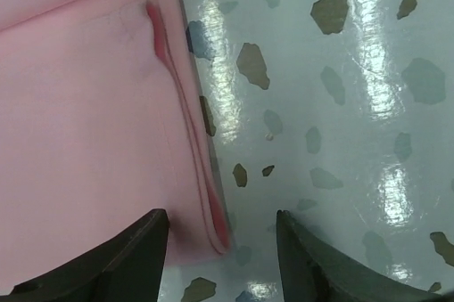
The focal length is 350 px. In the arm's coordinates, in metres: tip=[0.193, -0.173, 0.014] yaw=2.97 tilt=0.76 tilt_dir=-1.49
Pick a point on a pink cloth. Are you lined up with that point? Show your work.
Pink cloth: pixel (77, 129)
Spot straight below the gripper: (225, 212)
Error right in the image ≈ -0.074 m
Error up in the image ≈ 0.036 m
Image right, in the arm's axes = (cos(yaw), sin(yaw)) = (cos(2.97), sin(2.97)) = (-0.985, 0.171)
Image up, in the arm's axes = (-sin(yaw), cos(yaw)) = (-0.171, -0.985)
Move = error right × image right + error up × image up = -0.074 × (-0.985, 0.171) + 0.036 × (-0.171, -0.985) = (0.067, -0.048) m
Target = tip + move = (0.193, -0.173) + (0.067, -0.048) = (0.260, -0.221) m
Distance to move = √(0.067² + (-0.048)²) = 0.082 m
Lined up (within 0.02 m)? 0.082 ≥ 0.02, so no
